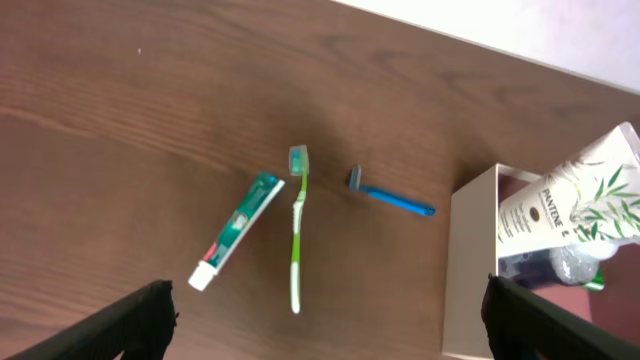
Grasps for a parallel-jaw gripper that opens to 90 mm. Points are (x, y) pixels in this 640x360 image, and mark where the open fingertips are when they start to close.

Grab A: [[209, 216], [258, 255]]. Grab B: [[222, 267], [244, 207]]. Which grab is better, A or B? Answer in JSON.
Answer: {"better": "A", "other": "too_narrow"}

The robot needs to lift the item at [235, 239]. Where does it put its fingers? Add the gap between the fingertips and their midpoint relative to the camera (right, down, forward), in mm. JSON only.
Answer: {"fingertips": [[222, 216], [256, 238]], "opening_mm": 44, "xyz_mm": [-90, 50, 350]}

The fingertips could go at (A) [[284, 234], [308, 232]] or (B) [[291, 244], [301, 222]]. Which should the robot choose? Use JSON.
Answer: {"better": "A", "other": "too_narrow"}

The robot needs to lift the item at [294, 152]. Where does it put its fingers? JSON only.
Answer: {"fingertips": [[283, 222], [310, 223]]}

